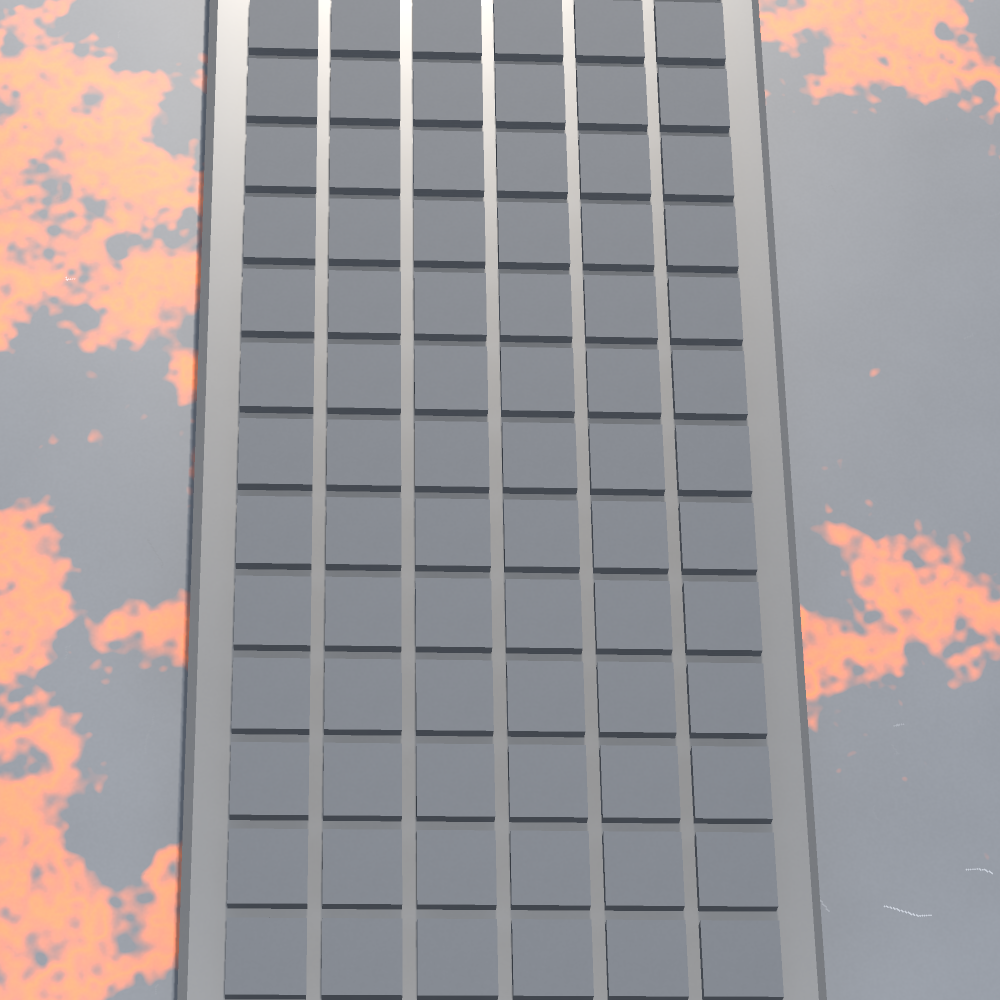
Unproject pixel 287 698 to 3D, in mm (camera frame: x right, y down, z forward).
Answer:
(-44, 41, 642)

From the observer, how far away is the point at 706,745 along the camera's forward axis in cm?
64.6

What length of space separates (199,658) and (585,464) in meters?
0.10

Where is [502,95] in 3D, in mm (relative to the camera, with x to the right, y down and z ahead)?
(1, -93, 716)

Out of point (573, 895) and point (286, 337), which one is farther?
point (286, 337)

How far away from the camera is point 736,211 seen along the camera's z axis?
709mm

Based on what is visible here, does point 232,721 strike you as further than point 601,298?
No

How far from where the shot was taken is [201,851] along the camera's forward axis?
629mm

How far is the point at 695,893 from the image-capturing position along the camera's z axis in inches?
24.84

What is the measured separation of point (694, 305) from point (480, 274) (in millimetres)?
48

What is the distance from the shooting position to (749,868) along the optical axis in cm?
63.1

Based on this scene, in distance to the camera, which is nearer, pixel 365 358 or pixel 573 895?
pixel 573 895

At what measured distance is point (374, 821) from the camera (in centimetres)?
63.4

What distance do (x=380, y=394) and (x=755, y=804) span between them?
123mm

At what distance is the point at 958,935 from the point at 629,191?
0.603ft

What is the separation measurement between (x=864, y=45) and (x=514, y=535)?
0.17 m

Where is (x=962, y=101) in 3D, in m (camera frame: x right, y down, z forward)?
(0.111, -0.095, 0.744)

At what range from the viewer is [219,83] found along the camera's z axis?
71.6cm

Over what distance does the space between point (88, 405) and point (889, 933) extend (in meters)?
0.21

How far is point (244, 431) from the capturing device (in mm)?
671

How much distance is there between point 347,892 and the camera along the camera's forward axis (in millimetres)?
623
